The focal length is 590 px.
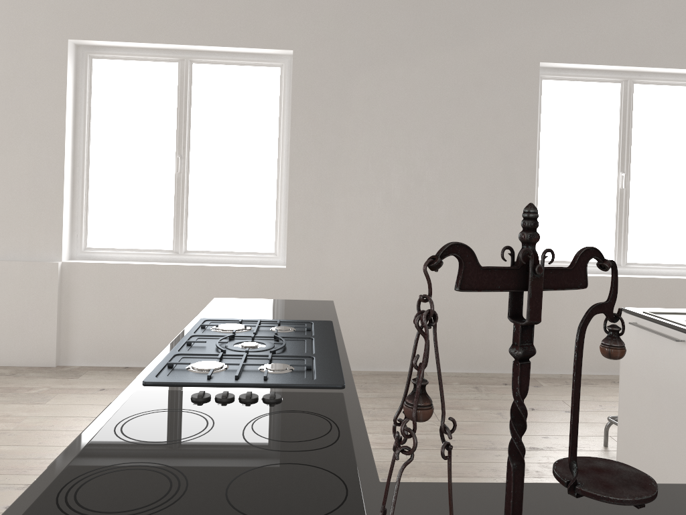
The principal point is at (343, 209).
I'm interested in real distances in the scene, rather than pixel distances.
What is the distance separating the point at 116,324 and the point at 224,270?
3.13 ft

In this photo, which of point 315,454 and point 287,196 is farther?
point 287,196

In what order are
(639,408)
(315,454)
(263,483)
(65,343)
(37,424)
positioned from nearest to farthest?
(263,483) → (315,454) → (639,408) → (37,424) → (65,343)

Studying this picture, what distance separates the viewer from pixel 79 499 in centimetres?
91

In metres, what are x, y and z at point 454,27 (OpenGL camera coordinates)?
(0.92, 1.51, -4.89)

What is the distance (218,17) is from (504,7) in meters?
2.34

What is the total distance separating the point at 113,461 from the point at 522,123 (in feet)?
14.7

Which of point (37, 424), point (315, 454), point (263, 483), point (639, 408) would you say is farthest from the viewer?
point (37, 424)

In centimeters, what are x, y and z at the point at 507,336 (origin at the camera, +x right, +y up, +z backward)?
(137, -106, -494)

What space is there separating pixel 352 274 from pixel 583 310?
1.98 m

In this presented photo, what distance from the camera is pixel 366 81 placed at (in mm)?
4849

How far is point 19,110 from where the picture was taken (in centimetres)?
469

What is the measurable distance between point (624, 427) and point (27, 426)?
3.28 meters

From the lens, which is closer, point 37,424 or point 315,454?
point 315,454

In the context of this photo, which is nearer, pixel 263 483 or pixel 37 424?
pixel 263 483

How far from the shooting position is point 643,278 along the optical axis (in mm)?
5008

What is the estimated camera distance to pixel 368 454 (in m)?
1.13

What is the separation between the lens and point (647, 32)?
4.98m

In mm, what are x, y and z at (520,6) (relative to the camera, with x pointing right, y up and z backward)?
(1471, 1689, -4916)

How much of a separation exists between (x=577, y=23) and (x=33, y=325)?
504cm

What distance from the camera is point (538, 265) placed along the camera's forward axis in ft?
2.60

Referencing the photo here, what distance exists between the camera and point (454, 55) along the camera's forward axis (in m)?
4.89

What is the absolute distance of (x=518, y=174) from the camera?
493 cm
